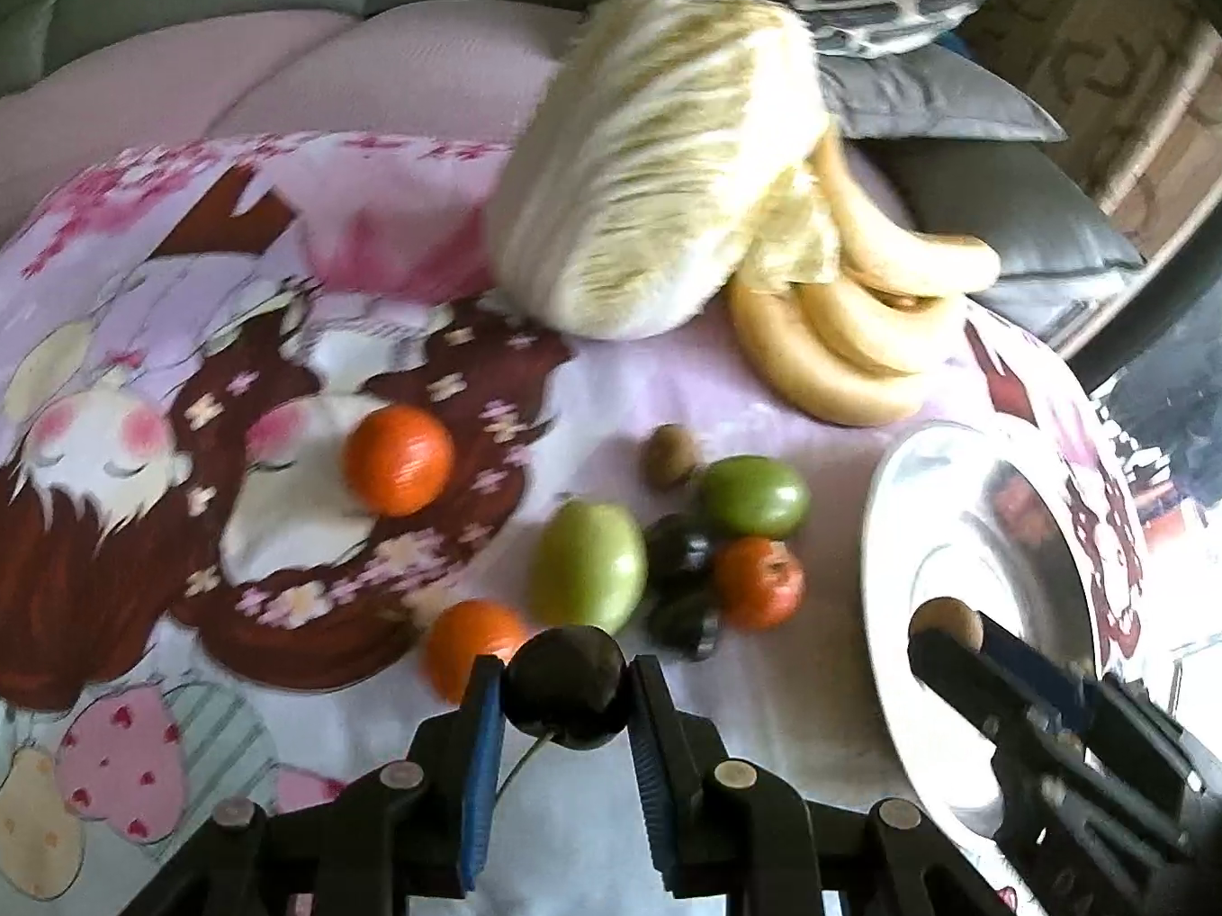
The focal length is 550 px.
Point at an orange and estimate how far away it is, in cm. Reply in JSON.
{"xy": [399, 451], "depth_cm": 18.9}
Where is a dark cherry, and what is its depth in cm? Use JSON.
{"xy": [564, 690], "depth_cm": 11.2}
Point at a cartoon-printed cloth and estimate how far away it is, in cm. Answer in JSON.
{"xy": [124, 605], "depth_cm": 16.7}
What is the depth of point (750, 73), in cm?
12.6
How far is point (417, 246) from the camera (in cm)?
27.0
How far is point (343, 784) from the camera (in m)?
0.17
